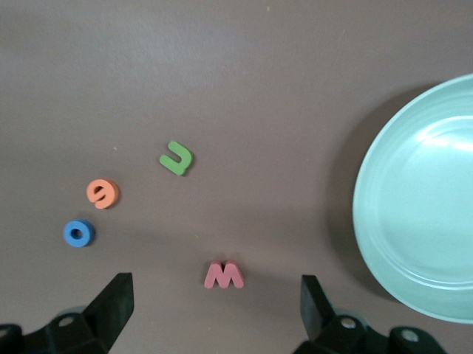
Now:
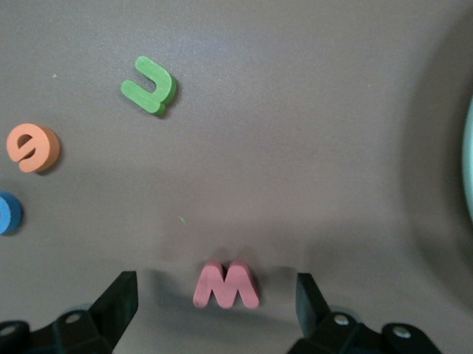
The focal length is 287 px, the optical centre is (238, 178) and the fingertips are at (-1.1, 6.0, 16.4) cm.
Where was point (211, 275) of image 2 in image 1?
[215, 269]
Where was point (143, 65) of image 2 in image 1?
[173, 146]
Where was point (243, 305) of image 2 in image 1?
[234, 286]
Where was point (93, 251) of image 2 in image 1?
[140, 255]
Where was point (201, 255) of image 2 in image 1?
[208, 257]
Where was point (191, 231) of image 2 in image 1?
[202, 243]
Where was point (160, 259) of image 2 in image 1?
[182, 259]
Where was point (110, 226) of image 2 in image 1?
[151, 240]
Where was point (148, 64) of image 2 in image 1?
[176, 146]
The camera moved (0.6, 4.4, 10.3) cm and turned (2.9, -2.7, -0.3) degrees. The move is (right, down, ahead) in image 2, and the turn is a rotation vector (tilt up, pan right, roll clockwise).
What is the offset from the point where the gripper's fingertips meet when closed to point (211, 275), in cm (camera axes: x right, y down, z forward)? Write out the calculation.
Same point in image 1: (215, 269)
Lens distortion: small
With the camera's turn undone = (215, 269) rotated by (-2.9, 2.7, 0.3) degrees = (228, 285)
Shift in x = 228 - 211 = 17 px
Pixels from centre = 228 - 238 = -10 px
Depth = (focal length * move right - pixels from centre * move ahead) / shift = (287 * 0.6 - (-10) * 10.3) / 17 = (172.2 - (-103)) / 17 = 275.2 / 17 = 16.2 cm
Right of the camera = (x - centre x) * depth / focal length = (211 - 238) * 16.2 / 287 = -1.5 cm
Down from the camera = (y - centre y) * depth / focal length = (275 - 178) * 16.2 / 287 = 5.5 cm
Offset = (right, down, depth) - fingertips = (-1.5, 5.5, 16.2) - (-1.1, 6.0, 16.4) = (-0.4, -0.5, -0.2) cm
Between the fingers? yes
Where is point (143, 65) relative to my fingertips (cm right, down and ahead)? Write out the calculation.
Same point in image 1: (173, 146)
Lens distortion: small
With the camera's turn undone = (173, 146) rotated by (-2.9, 2.7, 0.3) degrees = (187, 161)
Shift in y = 161 - 65 = 96 px
Pixels from centre = 161 - 178 = -17 px
Depth = (focal length * move down - pixels from centre * move ahead) / shift = (287 * 4.4 - (-17) * 10.3) / 96 = (1262.8 - (-175.1)) / 96 = 1437.9 / 96 = 15.0 cm
Right of the camera = (x - centre x) * depth / focal length = (143 - 238) * 15.0 / 287 = -5.0 cm
Down from the camera = (y - centre y) * depth / focal length = (65 - 178) * 15.0 / 287 = -5.9 cm
Offset = (right, down, depth) - fingertips = (-5.0, -5.9, 15.0) - (-1.1, 6.0, 16.4) = (-3.9, -11.9, -1.4) cm
Between the fingers? no
